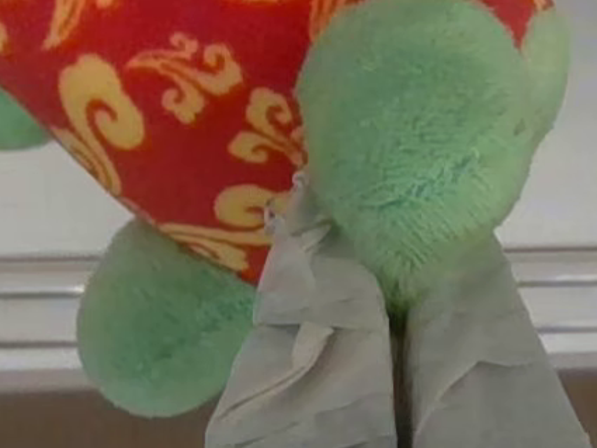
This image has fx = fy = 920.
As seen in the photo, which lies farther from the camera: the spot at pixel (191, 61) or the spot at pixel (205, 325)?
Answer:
the spot at pixel (205, 325)
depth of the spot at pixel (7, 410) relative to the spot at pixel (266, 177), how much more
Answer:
roughly 0.678 metres
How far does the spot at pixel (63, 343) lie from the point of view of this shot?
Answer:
roughly 0.758 metres
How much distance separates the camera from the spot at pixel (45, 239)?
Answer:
roughly 0.781 metres
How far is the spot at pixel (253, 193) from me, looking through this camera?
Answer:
roughly 0.130 metres
